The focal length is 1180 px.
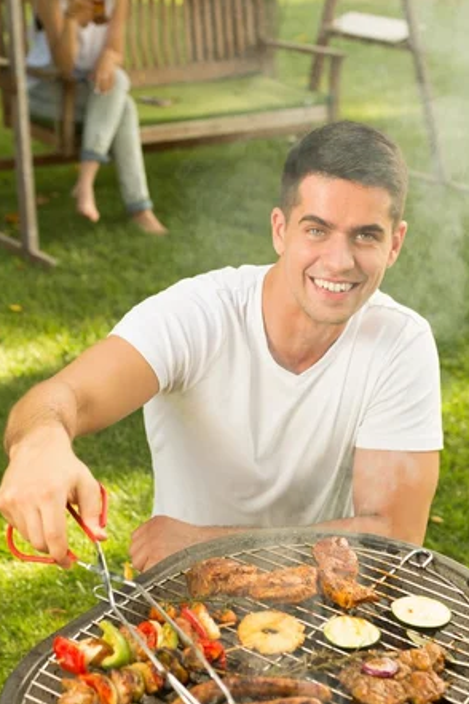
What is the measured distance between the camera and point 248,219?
287 inches

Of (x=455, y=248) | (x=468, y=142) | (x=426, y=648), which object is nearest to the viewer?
(x=426, y=648)

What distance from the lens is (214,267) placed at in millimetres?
6560

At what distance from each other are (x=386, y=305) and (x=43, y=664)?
1345 mm

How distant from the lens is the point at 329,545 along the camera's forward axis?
241cm

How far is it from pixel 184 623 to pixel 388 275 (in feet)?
14.0

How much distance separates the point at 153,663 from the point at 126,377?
85 centimetres

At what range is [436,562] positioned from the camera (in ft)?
8.11

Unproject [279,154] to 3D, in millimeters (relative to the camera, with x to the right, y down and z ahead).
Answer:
(334, -1454, 8714)

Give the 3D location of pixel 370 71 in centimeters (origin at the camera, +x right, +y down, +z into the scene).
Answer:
(134, -277, 1171)

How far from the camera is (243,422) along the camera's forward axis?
115 inches

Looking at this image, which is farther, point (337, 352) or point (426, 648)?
point (337, 352)

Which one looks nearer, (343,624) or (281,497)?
(343,624)

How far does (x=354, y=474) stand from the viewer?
290cm

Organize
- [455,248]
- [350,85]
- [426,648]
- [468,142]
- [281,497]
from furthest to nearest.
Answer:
[350,85]
[468,142]
[455,248]
[281,497]
[426,648]

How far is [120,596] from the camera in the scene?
7.49 feet

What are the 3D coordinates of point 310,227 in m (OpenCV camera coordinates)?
(0.18, -0.29, 2.79)

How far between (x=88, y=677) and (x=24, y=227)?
4.85m

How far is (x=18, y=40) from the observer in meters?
6.46

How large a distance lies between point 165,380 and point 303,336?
0.37 metres

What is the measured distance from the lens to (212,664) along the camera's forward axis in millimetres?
2114

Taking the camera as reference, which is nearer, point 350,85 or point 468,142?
point 468,142

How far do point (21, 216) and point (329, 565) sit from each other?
4676mm
